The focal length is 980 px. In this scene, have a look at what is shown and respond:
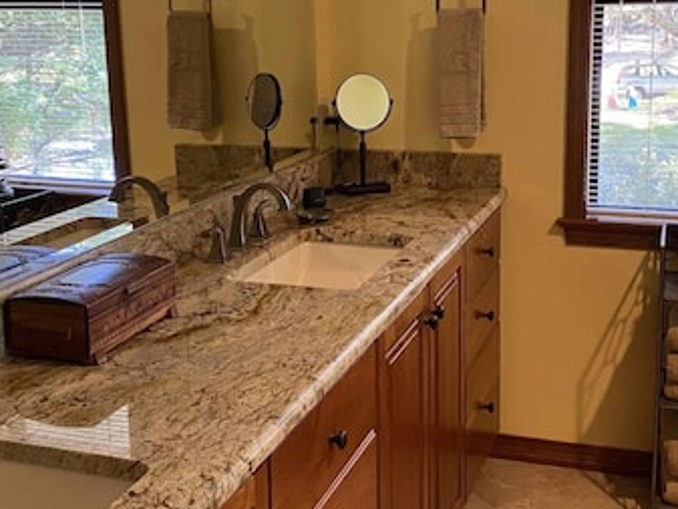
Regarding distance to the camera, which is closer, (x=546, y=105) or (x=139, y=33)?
(x=139, y=33)

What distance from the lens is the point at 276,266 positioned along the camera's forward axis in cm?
252

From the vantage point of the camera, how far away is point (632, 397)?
3194 mm

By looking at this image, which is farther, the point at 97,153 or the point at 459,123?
the point at 459,123

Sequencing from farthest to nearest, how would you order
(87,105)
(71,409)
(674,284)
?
(674,284), (87,105), (71,409)

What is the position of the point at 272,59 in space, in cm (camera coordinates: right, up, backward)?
(-20, 58, -286)

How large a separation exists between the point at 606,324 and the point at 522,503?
627mm

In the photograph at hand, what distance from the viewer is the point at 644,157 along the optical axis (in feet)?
9.93

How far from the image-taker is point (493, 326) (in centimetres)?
314

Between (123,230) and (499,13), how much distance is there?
1514mm

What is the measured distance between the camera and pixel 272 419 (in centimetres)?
147

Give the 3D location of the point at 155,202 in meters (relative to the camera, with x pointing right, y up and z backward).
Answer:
(-0.41, 0.12, -2.22)

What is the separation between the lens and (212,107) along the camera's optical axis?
248 cm

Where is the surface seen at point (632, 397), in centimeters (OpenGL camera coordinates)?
(96, -46, -319)

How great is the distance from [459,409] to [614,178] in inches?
37.2

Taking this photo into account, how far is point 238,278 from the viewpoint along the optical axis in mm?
2307

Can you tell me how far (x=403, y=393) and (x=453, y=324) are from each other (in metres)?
0.44

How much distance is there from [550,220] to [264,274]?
1130mm

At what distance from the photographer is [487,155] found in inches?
124

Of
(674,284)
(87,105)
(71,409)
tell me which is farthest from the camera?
(674,284)

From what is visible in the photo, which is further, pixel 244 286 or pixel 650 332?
pixel 650 332

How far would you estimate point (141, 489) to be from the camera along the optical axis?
1273mm

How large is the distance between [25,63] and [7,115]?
0.12m
